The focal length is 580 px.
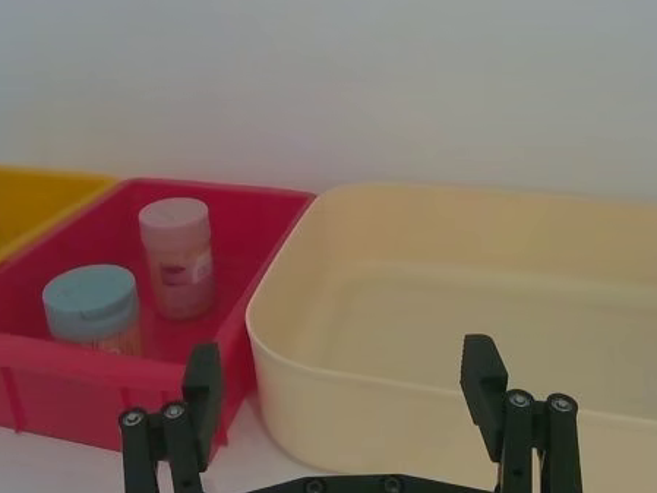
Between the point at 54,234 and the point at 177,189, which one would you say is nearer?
the point at 54,234

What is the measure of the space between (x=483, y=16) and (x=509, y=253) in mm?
181

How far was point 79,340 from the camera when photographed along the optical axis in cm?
30.1

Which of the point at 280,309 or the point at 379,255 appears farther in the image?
the point at 379,255

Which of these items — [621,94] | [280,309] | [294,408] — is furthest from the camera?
[621,94]

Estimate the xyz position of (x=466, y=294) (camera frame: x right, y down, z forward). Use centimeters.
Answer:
(10.8, 3.8, 45.9)

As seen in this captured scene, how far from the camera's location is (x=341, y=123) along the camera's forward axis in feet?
1.598

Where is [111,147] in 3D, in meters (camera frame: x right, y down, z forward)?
(-0.215, -0.099, 0.562)

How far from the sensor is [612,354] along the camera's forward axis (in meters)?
0.394

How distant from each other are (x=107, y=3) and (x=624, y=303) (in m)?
0.489

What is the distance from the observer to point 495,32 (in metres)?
0.413

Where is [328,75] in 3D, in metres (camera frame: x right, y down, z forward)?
(0.000, -0.140, 0.468)

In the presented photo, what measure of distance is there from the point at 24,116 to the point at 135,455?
0.546 m

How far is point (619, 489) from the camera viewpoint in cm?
26.2

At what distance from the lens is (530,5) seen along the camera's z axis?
0.398 m

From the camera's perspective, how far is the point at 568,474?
13.0cm

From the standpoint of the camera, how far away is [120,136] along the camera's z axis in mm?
553

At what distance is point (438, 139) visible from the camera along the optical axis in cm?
47.0

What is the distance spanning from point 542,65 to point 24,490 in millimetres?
426

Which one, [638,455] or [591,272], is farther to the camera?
[591,272]

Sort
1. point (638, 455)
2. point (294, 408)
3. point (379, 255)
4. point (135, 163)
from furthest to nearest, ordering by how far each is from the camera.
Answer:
point (135, 163), point (379, 255), point (294, 408), point (638, 455)

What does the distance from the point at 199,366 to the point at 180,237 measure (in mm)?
249

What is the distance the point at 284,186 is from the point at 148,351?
0.675 ft
